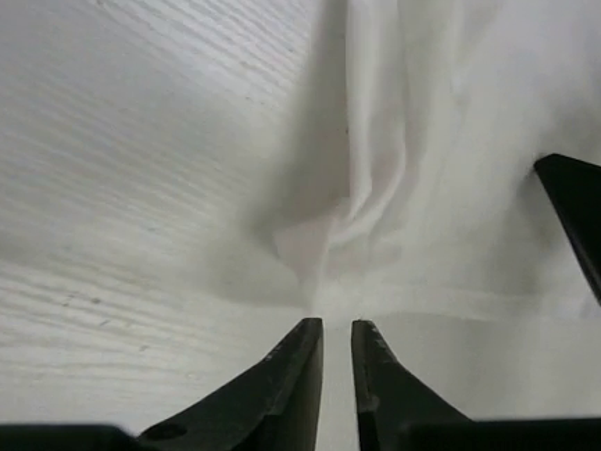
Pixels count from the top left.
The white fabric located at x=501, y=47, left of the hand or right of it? right
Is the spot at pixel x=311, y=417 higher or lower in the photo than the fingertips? lower
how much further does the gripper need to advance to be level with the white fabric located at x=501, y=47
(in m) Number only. 0.151
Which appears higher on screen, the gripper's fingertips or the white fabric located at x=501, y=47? the white fabric located at x=501, y=47
